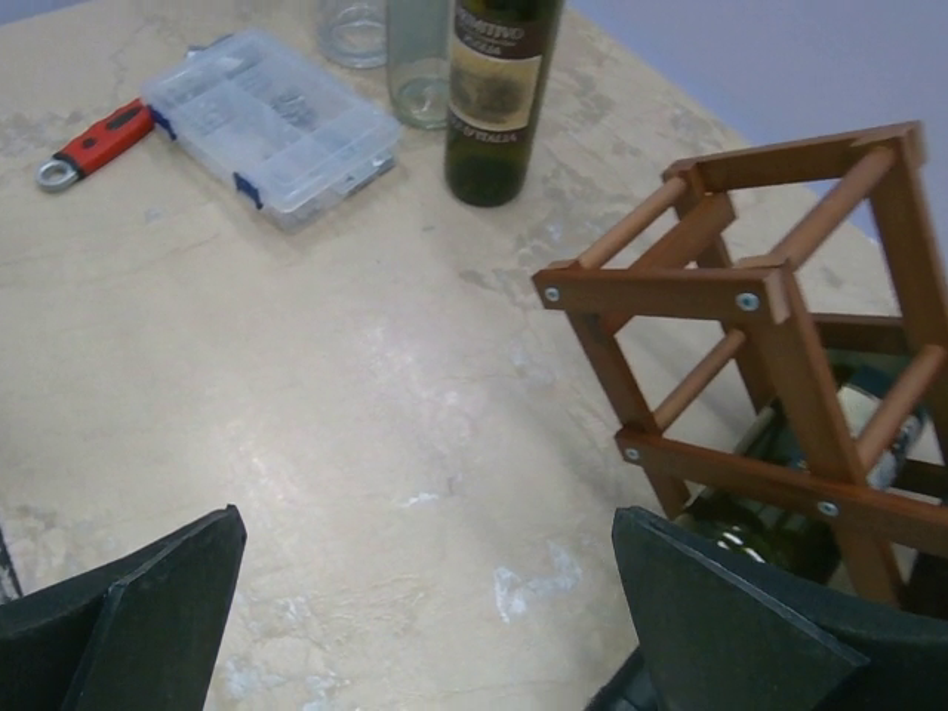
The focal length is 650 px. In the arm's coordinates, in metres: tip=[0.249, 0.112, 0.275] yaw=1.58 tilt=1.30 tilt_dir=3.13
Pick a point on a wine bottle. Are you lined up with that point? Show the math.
Wine bottle: pixel (751, 526)
Spot straight below the gripper: (408, 670)
Offset right in the picture ≈ 0.167 m
Offset up in the picture ≈ 0.051 m
Picture right, in the arm's axes = (cos(yaw), sin(yaw)) = (cos(1.58), sin(1.58)) = (-0.009, 1.000)
Picture up, in the arm's axes = (-sin(yaw), cos(yaw)) = (-1.000, -0.009)
Move = offset right × picture right + offset up × picture up = 0.167 × (-0.009, 1.000) + 0.051 × (-1.000, -0.009) = (-0.053, 0.167) m
Target = tip + move = (0.249, 0.112) + (-0.053, 0.167) = (0.196, 0.279) m
Distance to move = √((-0.053)² + 0.167²) = 0.175 m
Lined up (within 0.02 m)? 0.175 ≥ 0.02, so no
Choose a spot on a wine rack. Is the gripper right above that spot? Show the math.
Wine rack: pixel (742, 292)
Spot straight below the gripper: (408, 670)
Offset right in the picture ≈ 0.118 m
Offset up in the picture ≈ 0.099 m
Picture right, in the arm's axes = (cos(yaw), sin(yaw)) = (cos(1.58), sin(1.58)) = (-0.009, 1.000)
Picture up, in the arm's axes = (-sin(yaw), cos(yaw)) = (-1.000, -0.009)
Move = offset right × picture right + offset up × picture up = 0.118 × (-0.009, 1.000) + 0.099 × (-1.000, -0.009) = (-0.100, 0.117) m
Target = tip + move = (0.249, 0.112) + (-0.100, 0.117) = (0.149, 0.229) m
Distance to move = √((-0.100)² + 0.117²) = 0.154 m
Lined up (within 0.02 m)? 0.154 ≥ 0.02, so no
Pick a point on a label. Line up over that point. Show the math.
Label: pixel (498, 48)
Spot straight below the gripper: (408, 670)
Offset right in the picture ≈ 0.054 m
Offset up in the picture ≈ 0.362 m
Picture right, in the arm's axes = (cos(yaw), sin(yaw)) = (cos(1.58), sin(1.58)) = (-0.009, 1.000)
Picture up, in the arm's axes = (-sin(yaw), cos(yaw)) = (-1.000, -0.009)
Move = offset right × picture right + offset up × picture up = 0.054 × (-0.009, 1.000) + 0.362 × (-1.000, -0.009) = (-0.362, 0.051) m
Target = tip + move = (0.249, 0.112) + (-0.362, 0.051) = (-0.113, 0.163) m
Distance to move = √((-0.362)² + 0.051²) = 0.366 m
Lined up before the move (within 0.02 m)? 0.366 ≥ 0.02, so no
